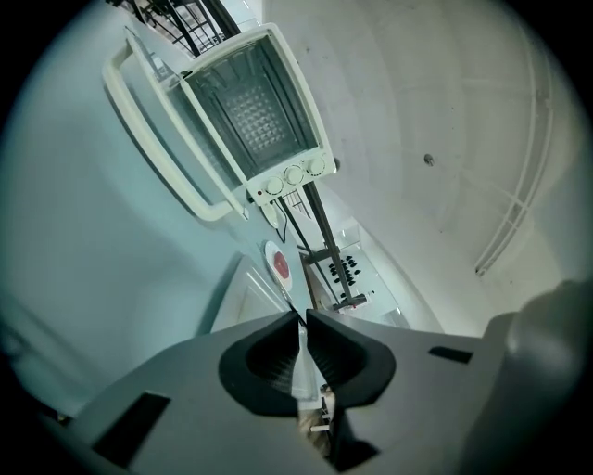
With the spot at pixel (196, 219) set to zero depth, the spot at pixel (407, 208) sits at 2773 millimetres.
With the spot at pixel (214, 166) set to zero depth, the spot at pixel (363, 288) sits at 3776 millimetres.
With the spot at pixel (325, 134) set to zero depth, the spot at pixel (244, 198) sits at 75 millimetres.
